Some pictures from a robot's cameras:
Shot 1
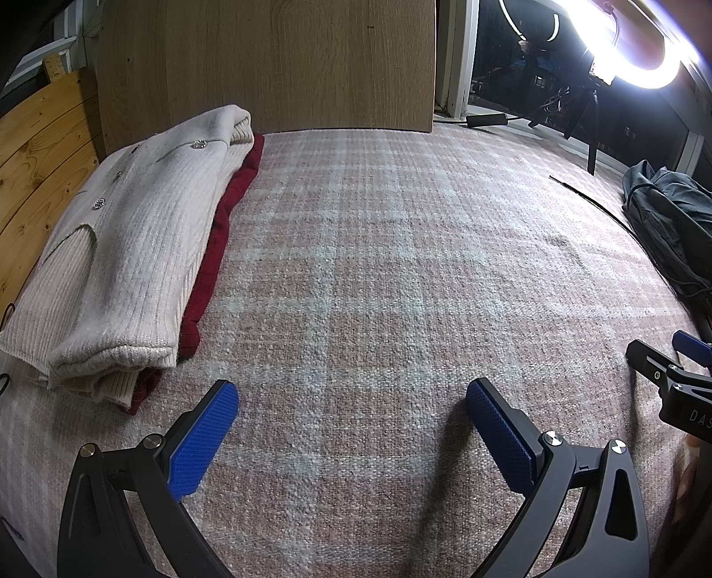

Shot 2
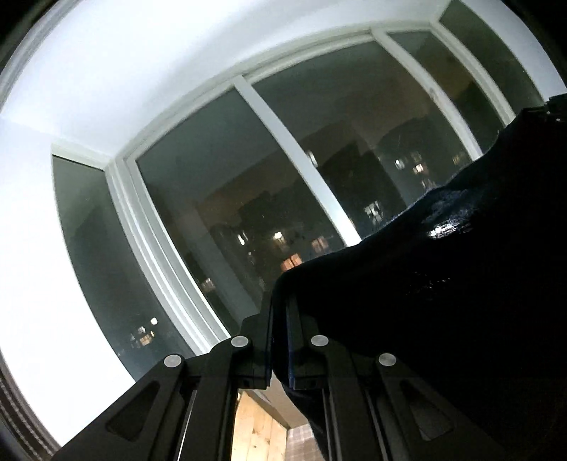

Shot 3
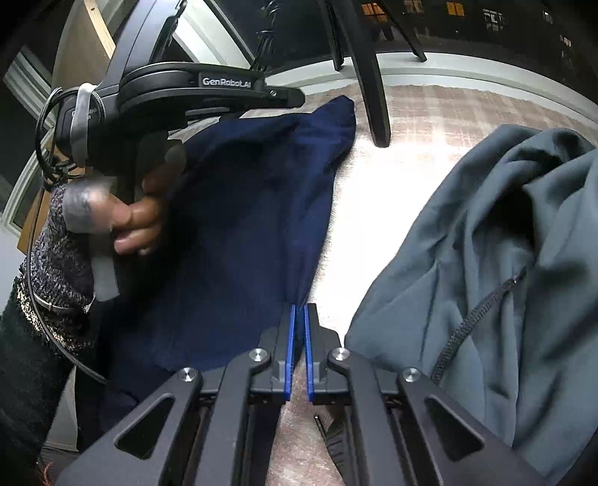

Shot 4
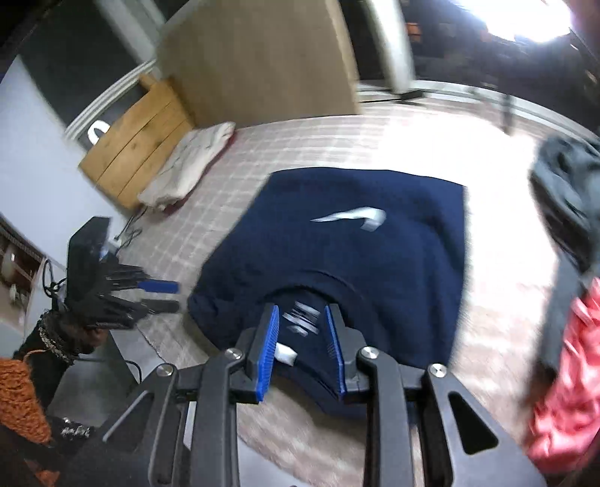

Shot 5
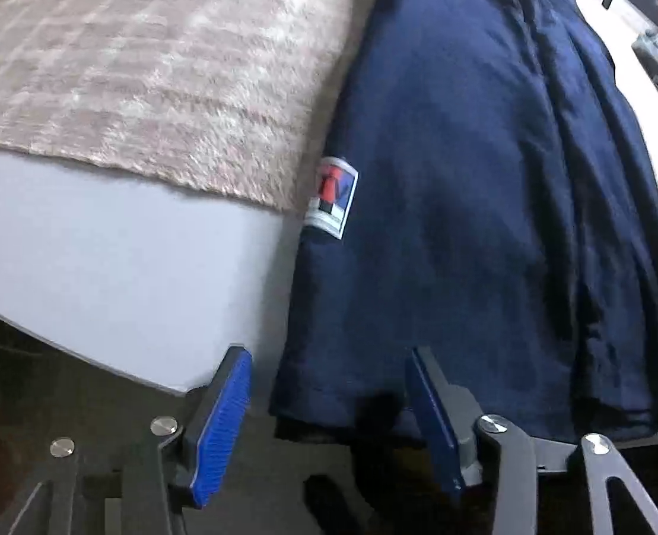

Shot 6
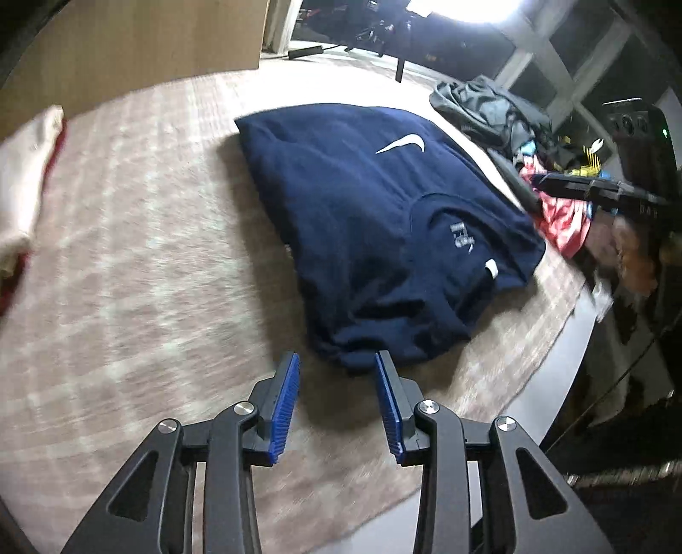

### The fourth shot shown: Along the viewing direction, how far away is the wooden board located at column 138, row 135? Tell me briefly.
Maybe 0.511m.

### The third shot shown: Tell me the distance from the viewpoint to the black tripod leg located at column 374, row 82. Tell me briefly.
Roughly 0.129m from the viewpoint.

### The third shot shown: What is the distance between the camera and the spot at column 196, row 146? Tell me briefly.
0.210m or so.

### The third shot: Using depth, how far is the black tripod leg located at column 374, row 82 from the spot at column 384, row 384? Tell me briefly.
Looks like 0.183m.

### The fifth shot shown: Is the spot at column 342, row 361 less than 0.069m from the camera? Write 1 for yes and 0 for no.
0

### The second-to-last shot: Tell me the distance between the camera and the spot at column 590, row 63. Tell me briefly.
It's roughly 0.214m from the lens.

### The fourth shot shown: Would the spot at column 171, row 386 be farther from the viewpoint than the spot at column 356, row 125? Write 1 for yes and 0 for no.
0

